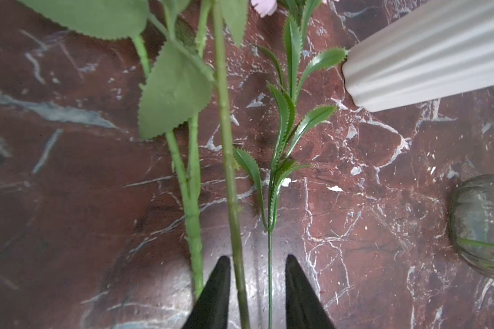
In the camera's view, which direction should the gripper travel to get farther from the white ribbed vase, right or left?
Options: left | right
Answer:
left
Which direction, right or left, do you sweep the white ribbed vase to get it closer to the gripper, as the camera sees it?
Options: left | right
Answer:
left
